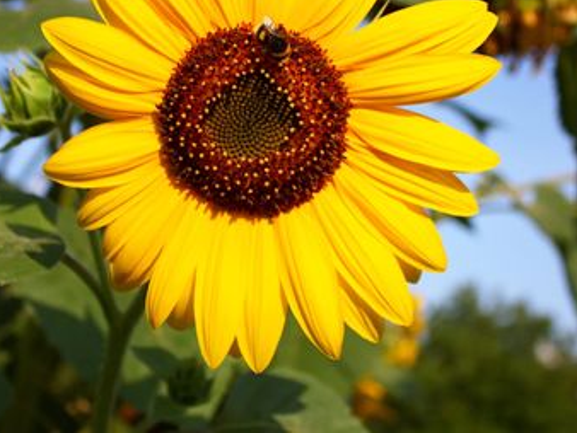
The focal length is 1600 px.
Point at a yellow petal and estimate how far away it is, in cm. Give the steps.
Location: (415, 33)
Edge pixels: (328, 53), (494, 16)
Apparent span = sqrt((494 - 328)^2 + (53 - 16)^2) = 170 px
Actual span: about 5.1 cm
Distance = focal length * actual span / apparent span = 1600 * 5.1 / 170 = 48.0 cm
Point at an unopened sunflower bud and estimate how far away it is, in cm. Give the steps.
Location: (29, 103)
Edge pixels: (28, 62), (31, 137)
Apparent span = sqrt((31 - 28)^2 + (137 - 62)^2) = 75 px
Actual span: about 2.4 cm
Distance = focal length * actual span / apparent span = 1600 * 2.4 / 75 = 51.2 cm
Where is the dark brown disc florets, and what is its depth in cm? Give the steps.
Location: (253, 121)
Edge pixels: (159, 133), (349, 108)
Apparent span = sqrt((349 - 159)^2 + (133 - 108)^2) = 192 px
Actual span: about 6.1 cm
Distance = focal length * actual span / apparent span = 1600 * 6.1 / 192 = 50.8 cm
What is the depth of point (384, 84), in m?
0.488
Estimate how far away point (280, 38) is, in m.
0.487
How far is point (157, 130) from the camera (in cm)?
49.8
